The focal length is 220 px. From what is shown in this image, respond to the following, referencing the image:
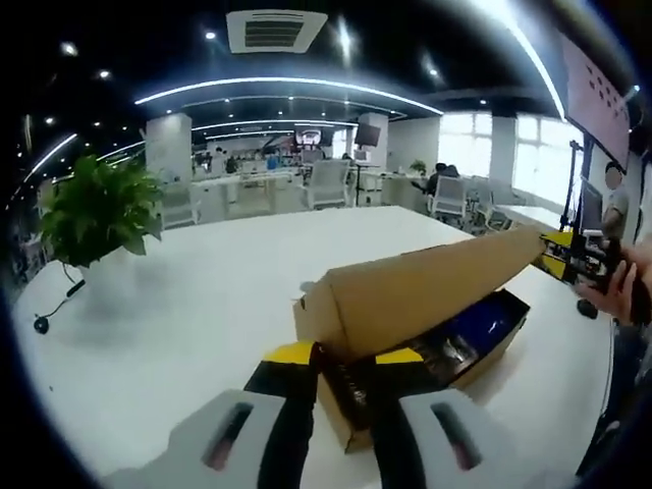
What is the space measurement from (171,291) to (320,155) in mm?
3235

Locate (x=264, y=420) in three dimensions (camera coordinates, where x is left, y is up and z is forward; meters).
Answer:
(0.023, -0.052, 0.047)

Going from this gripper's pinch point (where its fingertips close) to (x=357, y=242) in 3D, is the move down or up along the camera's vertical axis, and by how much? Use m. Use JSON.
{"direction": "up", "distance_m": 0.066}

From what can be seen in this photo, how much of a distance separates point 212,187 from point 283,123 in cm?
388.4

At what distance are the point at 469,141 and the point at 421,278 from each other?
5.444 meters

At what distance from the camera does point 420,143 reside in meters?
5.233

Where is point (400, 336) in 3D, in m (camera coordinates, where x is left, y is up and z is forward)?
(-0.027, -0.038, 0.084)

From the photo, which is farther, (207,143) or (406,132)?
(406,132)

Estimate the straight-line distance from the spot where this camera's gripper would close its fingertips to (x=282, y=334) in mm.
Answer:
214

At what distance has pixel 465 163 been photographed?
4124mm

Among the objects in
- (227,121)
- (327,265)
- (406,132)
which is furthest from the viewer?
(406,132)

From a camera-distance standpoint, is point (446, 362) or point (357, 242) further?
point (357, 242)

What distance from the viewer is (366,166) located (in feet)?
11.479

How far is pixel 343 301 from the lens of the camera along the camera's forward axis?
85mm

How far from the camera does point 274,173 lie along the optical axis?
3178 mm

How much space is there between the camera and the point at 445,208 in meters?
2.773

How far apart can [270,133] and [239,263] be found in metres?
5.941

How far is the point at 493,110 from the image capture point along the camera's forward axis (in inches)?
119.11

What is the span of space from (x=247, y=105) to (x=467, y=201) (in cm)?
545.2

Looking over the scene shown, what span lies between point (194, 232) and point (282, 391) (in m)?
0.850

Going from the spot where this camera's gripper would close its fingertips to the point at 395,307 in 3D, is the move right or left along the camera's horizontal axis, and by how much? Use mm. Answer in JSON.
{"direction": "right", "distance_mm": 27}

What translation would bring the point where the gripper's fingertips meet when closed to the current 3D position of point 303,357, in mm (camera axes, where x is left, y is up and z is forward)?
(14, 0, -35)

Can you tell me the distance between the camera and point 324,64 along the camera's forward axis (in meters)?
2.672

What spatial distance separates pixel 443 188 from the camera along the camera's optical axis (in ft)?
8.821

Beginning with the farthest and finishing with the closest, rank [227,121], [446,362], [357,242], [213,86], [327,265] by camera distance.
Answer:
[227,121] > [213,86] > [357,242] > [327,265] > [446,362]

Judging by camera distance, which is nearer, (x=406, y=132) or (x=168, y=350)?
(x=168, y=350)

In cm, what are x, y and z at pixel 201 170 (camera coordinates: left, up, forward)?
(336.6, 189.8, 424.4)
